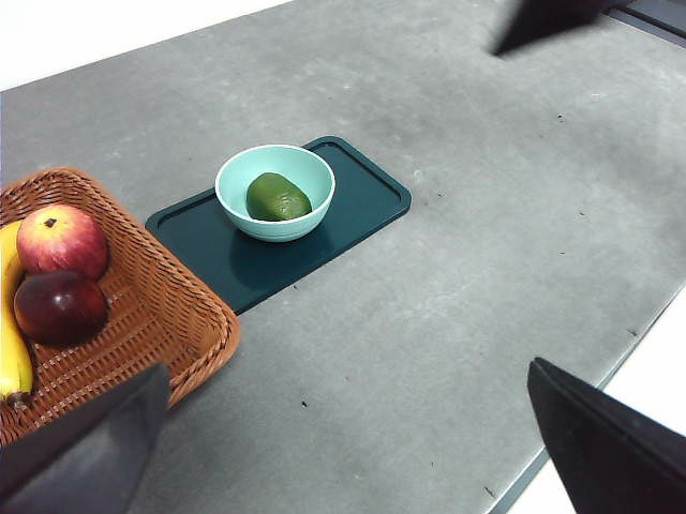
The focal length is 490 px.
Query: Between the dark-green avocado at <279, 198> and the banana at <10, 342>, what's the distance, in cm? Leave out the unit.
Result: 25.5
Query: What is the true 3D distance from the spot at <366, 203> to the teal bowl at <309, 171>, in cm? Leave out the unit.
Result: 7.8
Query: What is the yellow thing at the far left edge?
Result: It is a banana.
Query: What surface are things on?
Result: A gray tabletop
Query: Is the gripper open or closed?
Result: Open
